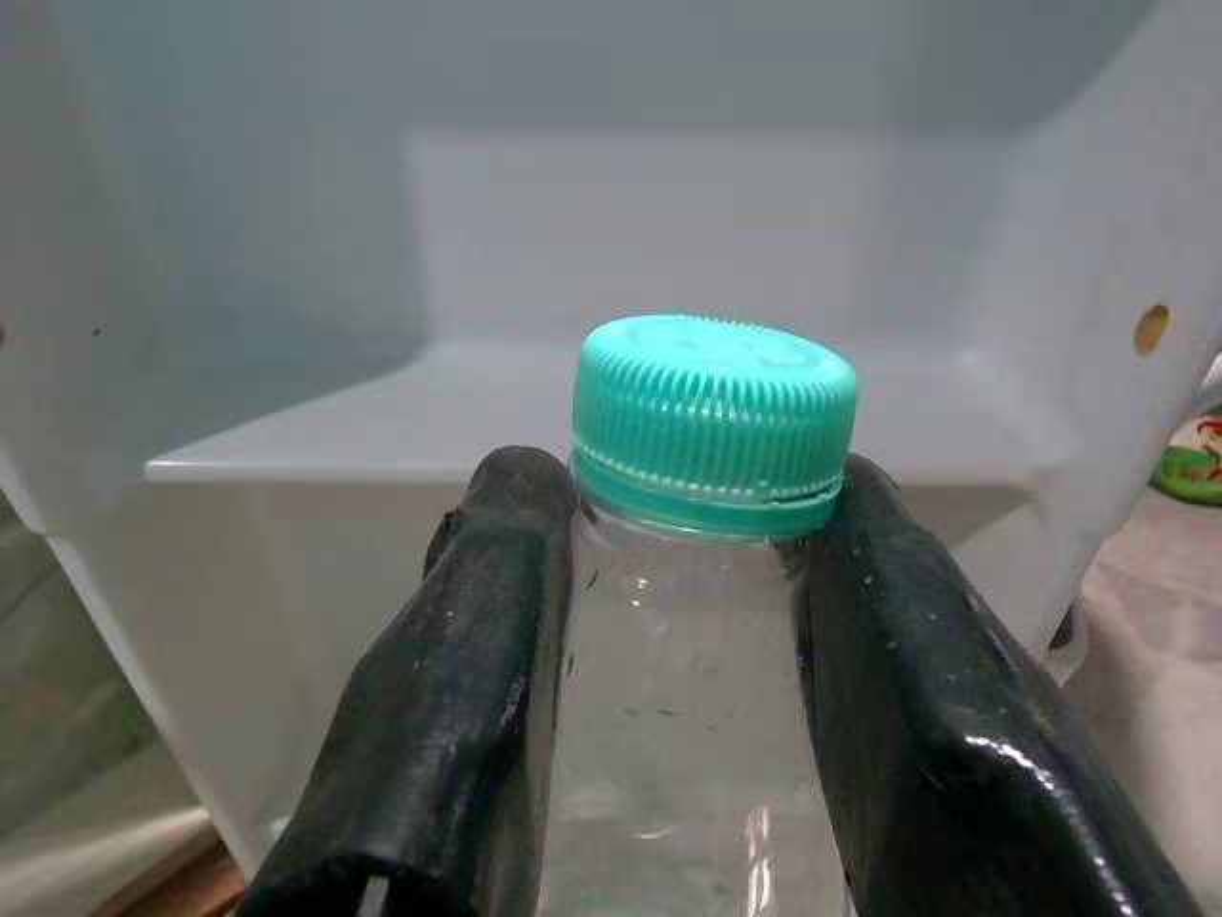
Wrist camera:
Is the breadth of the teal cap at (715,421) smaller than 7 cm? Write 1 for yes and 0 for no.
1
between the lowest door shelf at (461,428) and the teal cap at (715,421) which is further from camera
The lowest door shelf
